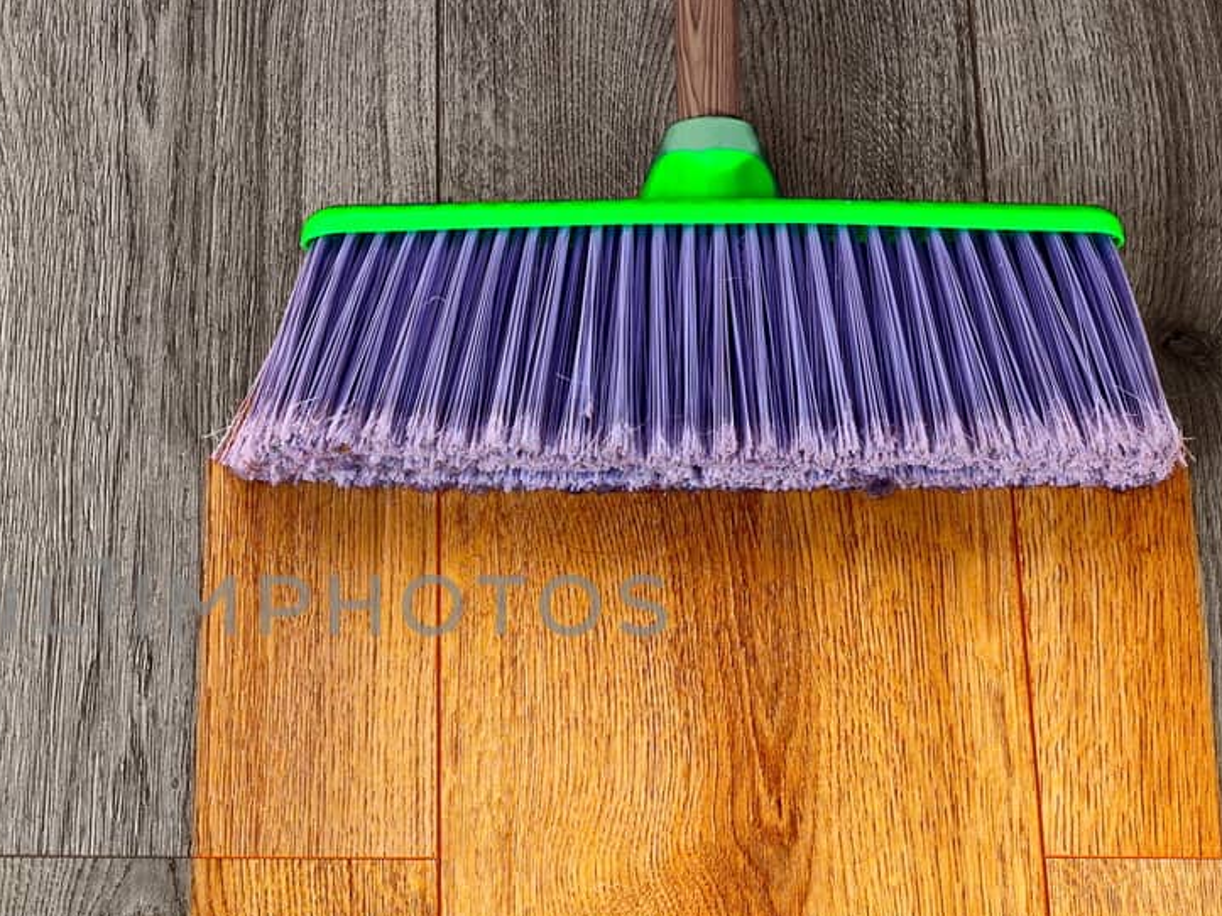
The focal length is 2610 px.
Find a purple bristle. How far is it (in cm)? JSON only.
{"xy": [712, 362], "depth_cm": 89.0}
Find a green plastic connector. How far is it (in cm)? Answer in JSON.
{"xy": [714, 196], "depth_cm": 91.2}
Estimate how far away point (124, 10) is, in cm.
102.2
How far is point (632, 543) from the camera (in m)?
0.947
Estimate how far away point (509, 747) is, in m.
0.925
